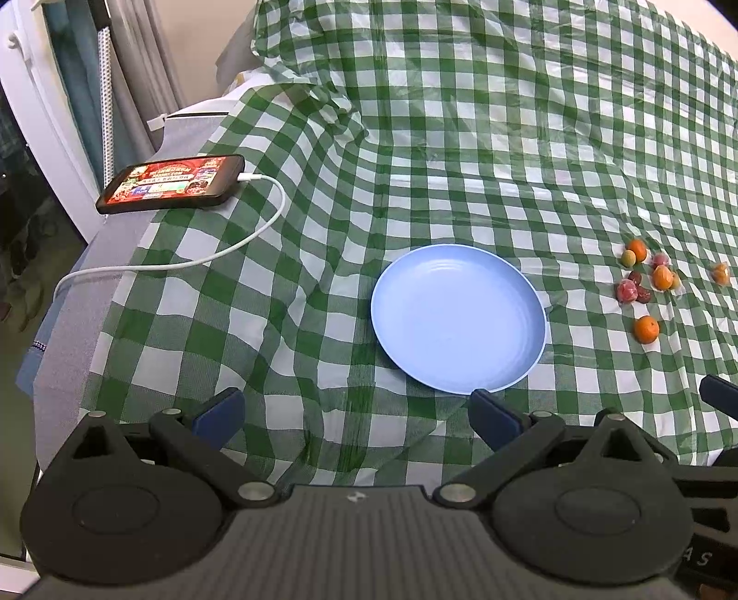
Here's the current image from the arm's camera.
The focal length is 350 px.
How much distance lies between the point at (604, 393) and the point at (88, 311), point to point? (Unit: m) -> 0.499
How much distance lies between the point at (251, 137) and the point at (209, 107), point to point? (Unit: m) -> 0.093
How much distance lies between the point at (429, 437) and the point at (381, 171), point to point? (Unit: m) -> 0.426
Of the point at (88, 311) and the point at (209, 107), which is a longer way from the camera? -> point at (209, 107)
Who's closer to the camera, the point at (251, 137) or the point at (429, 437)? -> point at (429, 437)
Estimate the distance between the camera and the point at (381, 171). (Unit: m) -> 0.542
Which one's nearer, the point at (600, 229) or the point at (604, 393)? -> point at (604, 393)
